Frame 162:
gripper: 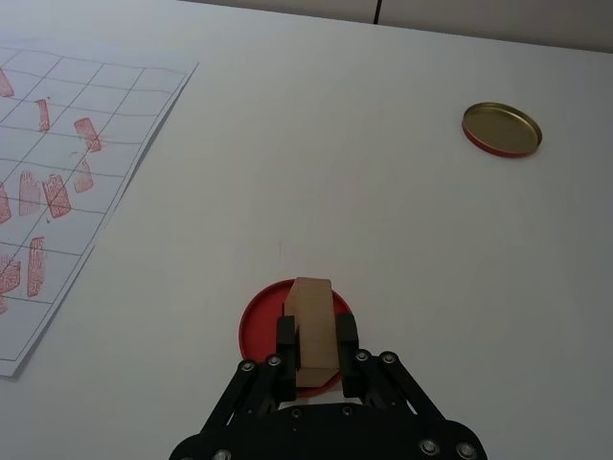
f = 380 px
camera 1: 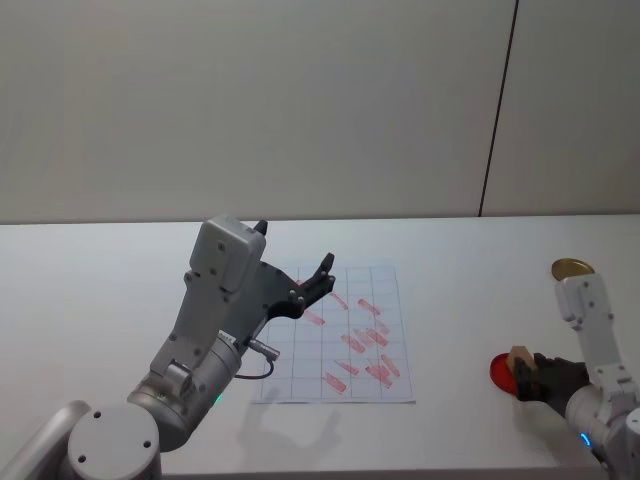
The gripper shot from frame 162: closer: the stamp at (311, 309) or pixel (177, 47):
the stamp at (311, 309)
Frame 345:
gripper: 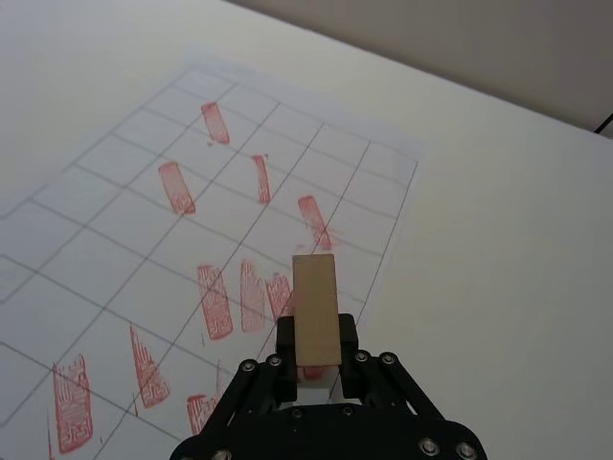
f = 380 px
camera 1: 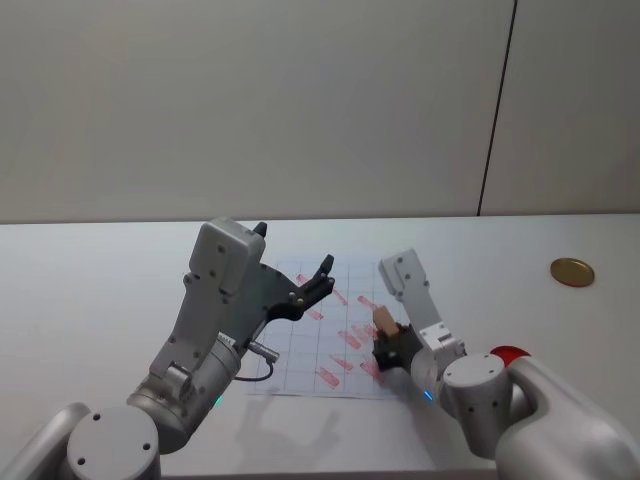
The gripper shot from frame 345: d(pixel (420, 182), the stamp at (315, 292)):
12.8 cm
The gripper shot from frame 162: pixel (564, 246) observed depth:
26.5 cm
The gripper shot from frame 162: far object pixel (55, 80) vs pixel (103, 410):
pixel (55, 80)
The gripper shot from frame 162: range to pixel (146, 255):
23.9 cm
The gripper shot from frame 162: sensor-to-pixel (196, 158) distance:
27.7 cm
